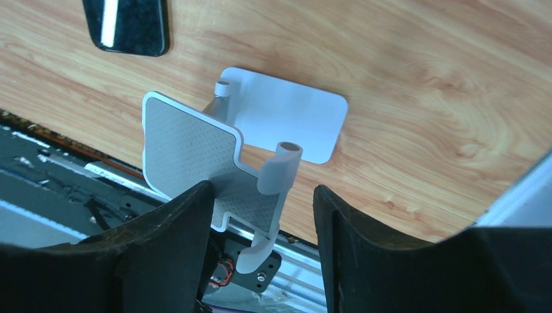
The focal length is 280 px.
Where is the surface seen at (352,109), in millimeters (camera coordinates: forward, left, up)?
(240, -68, 39)

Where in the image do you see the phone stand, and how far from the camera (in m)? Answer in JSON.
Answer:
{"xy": [189, 143], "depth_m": 0.147}

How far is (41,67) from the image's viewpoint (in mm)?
269

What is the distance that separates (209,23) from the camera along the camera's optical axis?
22.7 centimetres

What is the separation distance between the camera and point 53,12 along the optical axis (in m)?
0.243

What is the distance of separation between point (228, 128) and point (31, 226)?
1.356ft

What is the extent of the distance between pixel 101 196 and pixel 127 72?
0.164 metres

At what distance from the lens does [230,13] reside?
221 millimetres

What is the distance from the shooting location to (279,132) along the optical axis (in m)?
0.254

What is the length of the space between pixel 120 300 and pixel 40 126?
1.146 ft

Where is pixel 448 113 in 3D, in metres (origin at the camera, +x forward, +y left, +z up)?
(0.229, -0.145, 0.034)

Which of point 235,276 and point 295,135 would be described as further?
point 235,276

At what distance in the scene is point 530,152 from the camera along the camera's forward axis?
0.233 m

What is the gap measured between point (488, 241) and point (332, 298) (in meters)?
0.076

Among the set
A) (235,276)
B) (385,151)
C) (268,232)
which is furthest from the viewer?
(235,276)

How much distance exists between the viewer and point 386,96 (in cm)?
23.1

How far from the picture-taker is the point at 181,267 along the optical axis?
0.098 m

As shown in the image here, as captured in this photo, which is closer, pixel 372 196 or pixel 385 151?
pixel 385 151

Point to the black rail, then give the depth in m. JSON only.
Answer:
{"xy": [45, 176], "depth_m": 0.333}
